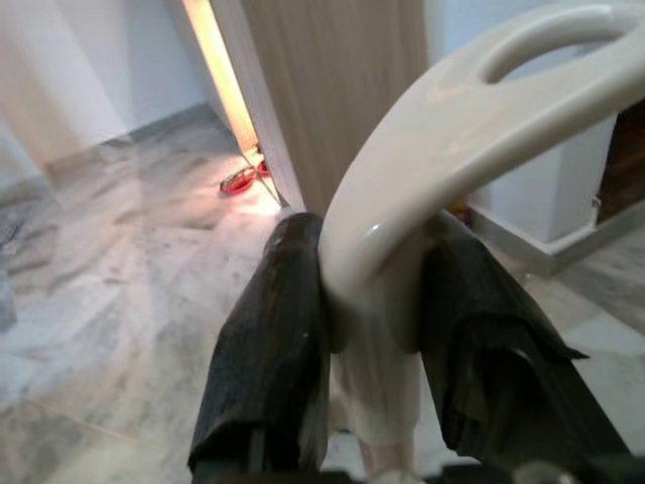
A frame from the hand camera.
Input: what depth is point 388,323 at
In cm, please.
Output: 7.2 cm
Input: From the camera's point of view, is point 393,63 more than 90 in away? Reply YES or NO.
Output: NO
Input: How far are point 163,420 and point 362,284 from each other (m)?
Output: 1.117 m
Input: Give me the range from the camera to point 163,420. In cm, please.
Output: 100.7 cm
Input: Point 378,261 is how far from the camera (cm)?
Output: 6.2 cm
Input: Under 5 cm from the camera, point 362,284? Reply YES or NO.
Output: NO
